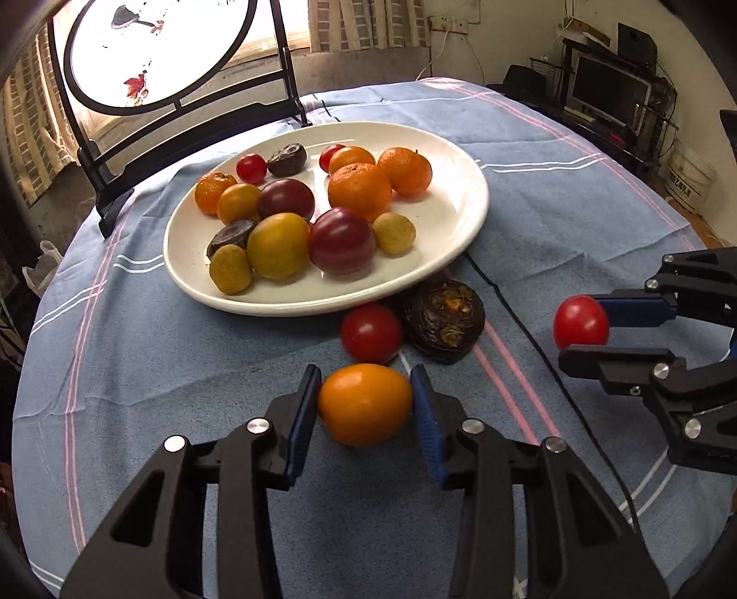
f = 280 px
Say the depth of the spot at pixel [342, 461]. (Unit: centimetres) Looking through the camera, the spot at pixel [342, 461] is about 11.1 cm away.
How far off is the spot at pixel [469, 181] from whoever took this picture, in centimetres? The distance between the lens and the spot at pixel [469, 181] is 19.2 cm.
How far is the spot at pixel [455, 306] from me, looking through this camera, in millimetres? The z-distance from the camera to the spot at pixel [455, 306] is 131 mm.
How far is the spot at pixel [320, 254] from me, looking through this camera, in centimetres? Seen from the camera, the spot at pixel [320, 254] lies at a depth of 14.9 cm.
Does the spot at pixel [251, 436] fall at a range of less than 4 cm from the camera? No.
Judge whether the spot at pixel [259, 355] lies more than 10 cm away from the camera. Yes.
